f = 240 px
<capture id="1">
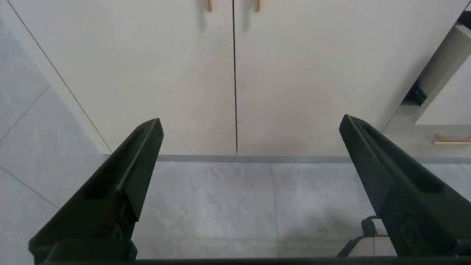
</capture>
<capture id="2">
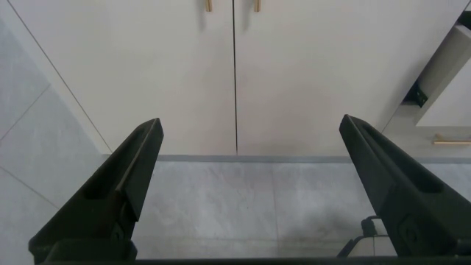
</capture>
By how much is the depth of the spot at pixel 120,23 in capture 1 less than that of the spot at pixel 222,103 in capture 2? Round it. 15 cm
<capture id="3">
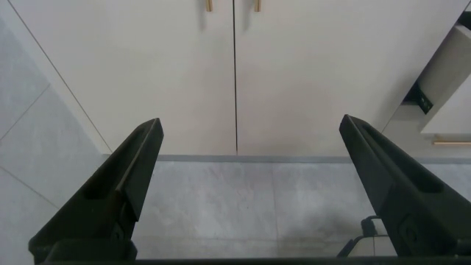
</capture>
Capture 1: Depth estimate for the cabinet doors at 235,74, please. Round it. 51 cm
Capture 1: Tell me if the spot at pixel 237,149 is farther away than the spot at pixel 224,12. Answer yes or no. yes
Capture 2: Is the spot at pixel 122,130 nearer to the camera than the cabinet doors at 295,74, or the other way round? the cabinet doors at 295,74
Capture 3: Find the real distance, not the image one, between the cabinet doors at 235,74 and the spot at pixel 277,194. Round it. 41 cm
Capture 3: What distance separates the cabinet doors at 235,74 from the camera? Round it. 51 cm
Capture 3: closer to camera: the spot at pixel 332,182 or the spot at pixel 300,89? the spot at pixel 300,89
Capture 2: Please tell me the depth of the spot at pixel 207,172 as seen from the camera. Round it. 79 cm
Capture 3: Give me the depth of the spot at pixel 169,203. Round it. 71 cm
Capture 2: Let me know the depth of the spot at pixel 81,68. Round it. 49 cm
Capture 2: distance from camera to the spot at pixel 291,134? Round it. 66 cm
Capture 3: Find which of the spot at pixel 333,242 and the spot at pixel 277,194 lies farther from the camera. the spot at pixel 277,194
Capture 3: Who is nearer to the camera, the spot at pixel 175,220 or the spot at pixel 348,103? the spot at pixel 348,103
